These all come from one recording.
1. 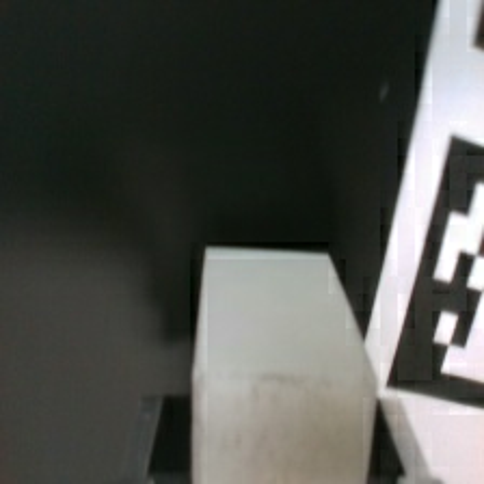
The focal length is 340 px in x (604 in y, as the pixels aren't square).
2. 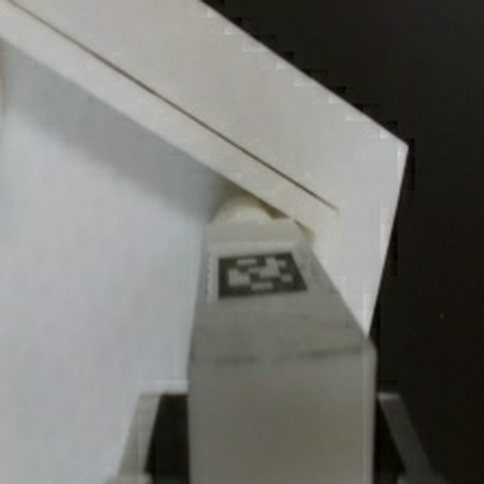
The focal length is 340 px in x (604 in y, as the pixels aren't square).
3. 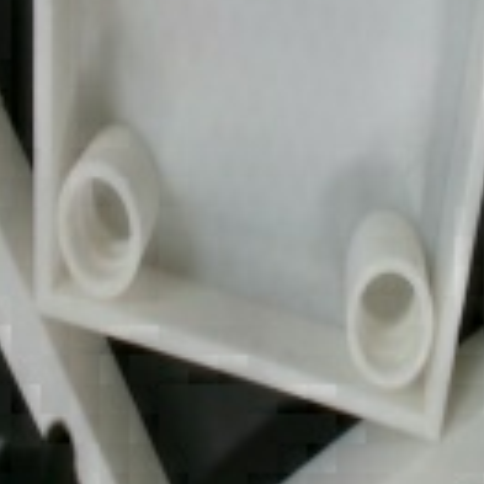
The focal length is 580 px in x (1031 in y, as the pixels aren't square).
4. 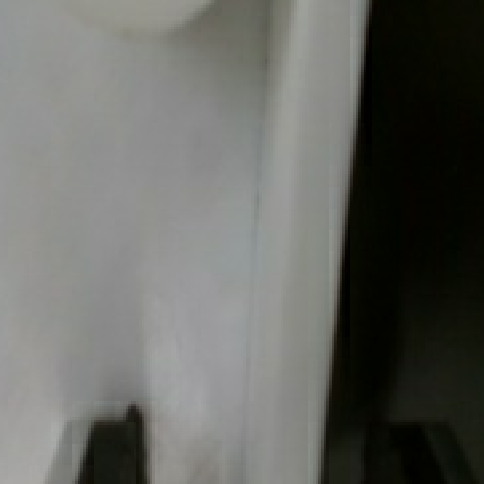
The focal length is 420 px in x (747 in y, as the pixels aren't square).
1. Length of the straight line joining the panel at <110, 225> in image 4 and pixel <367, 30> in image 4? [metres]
0.049 metres
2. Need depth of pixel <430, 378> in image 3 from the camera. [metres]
0.217 metres, roughly.
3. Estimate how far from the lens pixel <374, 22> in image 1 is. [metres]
Approximately 0.088 metres.
